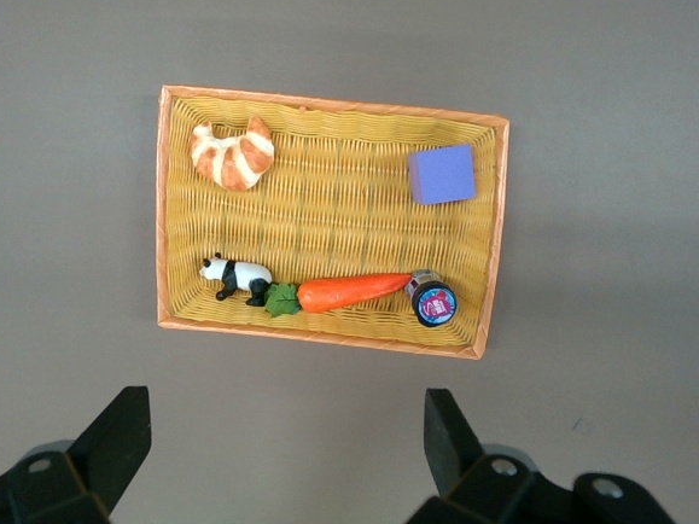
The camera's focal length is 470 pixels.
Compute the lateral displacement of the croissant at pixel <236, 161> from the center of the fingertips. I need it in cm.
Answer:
Should be 8.4 cm left.
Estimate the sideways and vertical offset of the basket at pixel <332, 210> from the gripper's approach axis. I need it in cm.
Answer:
It's 3.0 cm right and 6.0 cm up in the gripper's frame.
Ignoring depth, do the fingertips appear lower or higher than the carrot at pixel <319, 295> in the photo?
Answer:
The fingertips are lower in the photo.
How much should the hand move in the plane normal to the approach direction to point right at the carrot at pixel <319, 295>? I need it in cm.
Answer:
In the gripper's frame, pointing the fingers straight at the carrot at pixel <319, 295> calls for a shift of 1.3 cm right and 4.3 cm down.
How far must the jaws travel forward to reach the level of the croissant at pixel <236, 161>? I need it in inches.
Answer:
Around 15.5 in forward.
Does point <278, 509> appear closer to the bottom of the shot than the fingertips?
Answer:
Yes.
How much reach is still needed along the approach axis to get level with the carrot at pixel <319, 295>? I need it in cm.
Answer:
Approximately 41.5 cm.
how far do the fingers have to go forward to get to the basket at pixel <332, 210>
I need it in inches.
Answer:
17.3 in along the approach axis.
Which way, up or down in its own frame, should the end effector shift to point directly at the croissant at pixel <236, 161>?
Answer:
The gripper should go up.
